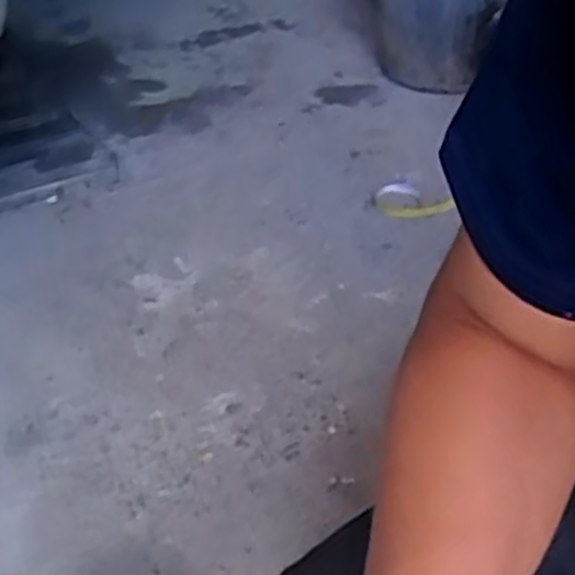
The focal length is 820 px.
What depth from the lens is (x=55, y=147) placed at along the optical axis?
164.8 centimetres

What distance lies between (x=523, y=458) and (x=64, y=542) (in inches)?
25.96

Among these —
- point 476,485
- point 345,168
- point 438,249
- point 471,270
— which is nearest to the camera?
point 476,485

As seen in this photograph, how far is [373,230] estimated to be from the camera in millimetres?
1353

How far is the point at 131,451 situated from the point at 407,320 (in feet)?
1.42

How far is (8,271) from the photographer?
1274mm

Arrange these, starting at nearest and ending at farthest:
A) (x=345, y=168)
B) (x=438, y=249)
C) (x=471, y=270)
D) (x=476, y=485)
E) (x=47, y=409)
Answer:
1. (x=476, y=485)
2. (x=471, y=270)
3. (x=47, y=409)
4. (x=438, y=249)
5. (x=345, y=168)

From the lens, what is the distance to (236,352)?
1.13 m

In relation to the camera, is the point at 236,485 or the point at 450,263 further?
the point at 236,485

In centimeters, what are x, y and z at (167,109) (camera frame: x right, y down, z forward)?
(-26.8, -39.7, 180.1)

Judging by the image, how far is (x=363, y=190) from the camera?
145.8 centimetres

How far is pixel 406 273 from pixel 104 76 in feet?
3.55

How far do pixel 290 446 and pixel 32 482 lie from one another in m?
0.30

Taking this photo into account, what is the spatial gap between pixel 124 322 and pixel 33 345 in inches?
5.01

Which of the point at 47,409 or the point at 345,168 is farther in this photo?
the point at 345,168

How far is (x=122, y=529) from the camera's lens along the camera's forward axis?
0.91 m

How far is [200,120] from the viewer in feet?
5.68

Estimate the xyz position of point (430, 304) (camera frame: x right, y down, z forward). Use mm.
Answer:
(74, 9, 426)

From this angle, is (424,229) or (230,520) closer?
(230,520)

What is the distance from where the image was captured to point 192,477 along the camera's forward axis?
3.159ft

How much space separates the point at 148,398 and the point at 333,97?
95.7cm

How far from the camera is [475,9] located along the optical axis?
162.2cm

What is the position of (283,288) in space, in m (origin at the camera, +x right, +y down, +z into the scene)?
(-0.006, 0.000, 1.243)
